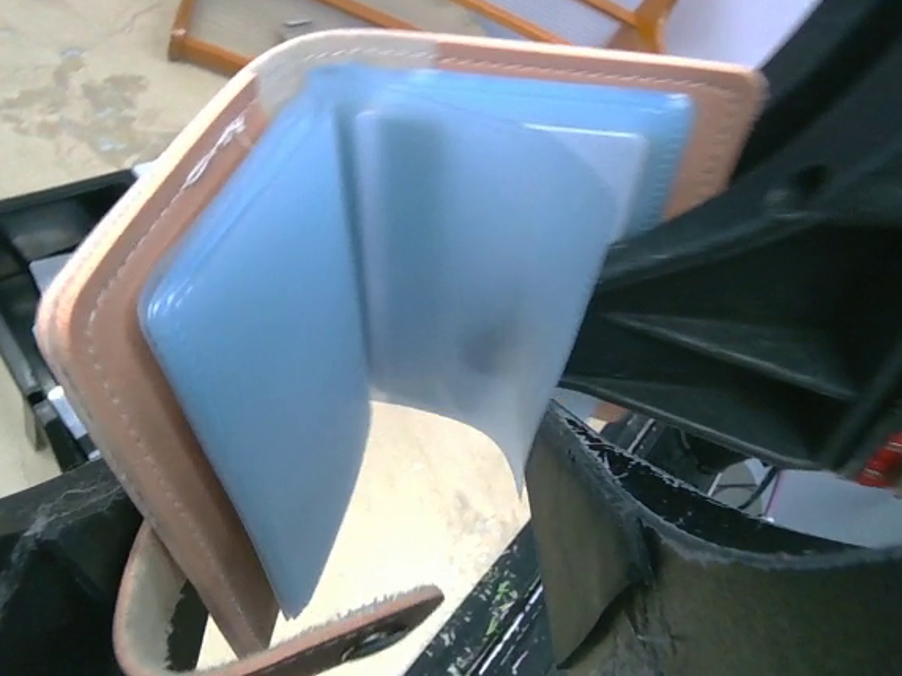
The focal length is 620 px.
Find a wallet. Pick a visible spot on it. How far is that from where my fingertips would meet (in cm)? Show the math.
Where the fingertips would meet: pixel (387, 406), depth ≈ 14.8 cm
Wallet: pixel (324, 136), depth ≈ 11.0 cm
Forward = object depth - fingertip depth = 11.0 - 14.8 = -3.8 cm
Right of the fingertips ≈ -0.9 cm
Down from the fingertips ≈ -5.5 cm
Straight-line distance = √(forward² + right² + down²) = √((-3.8)² + (-0.9)² + (-5.5)²) = 6.7 cm
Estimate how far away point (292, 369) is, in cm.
10.6
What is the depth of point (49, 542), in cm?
6.6
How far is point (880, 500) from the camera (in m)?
0.77
